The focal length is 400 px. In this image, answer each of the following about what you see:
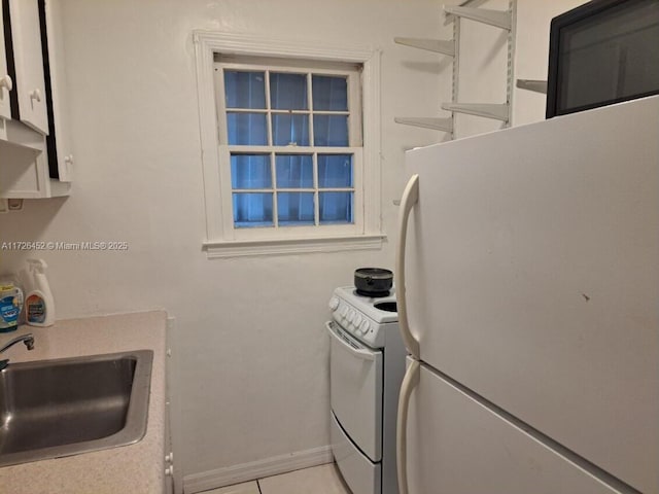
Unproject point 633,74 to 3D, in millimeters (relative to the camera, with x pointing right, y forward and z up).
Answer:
(694, 915, 393)

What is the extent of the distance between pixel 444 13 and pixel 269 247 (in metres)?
1.56

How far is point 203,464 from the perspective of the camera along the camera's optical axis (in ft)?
6.83

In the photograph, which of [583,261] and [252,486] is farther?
[252,486]

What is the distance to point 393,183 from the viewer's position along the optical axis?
2.24m

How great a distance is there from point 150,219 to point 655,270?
185 cm

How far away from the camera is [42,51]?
4.68 ft

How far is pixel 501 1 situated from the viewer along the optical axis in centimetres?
179

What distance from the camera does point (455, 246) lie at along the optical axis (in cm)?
99

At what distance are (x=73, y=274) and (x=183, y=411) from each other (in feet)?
2.78

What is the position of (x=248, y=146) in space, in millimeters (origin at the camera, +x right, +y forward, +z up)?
(-413, 2051, 513)

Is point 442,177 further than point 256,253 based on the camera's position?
No

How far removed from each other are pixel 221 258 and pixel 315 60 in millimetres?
1129

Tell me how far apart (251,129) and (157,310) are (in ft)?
3.36

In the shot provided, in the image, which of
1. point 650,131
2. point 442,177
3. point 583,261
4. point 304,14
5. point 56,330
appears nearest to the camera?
point 650,131

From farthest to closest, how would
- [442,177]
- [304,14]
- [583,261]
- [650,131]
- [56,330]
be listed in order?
1. [304,14]
2. [56,330]
3. [442,177]
4. [583,261]
5. [650,131]

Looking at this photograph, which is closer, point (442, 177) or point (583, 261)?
point (583, 261)

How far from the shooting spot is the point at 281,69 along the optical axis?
2.05 m

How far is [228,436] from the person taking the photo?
2.11m

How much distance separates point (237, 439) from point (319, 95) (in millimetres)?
1898

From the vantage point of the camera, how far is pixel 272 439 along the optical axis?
2.19 meters

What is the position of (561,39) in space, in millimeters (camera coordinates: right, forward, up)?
(621, 1073, 555)

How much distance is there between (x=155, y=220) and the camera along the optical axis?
189cm
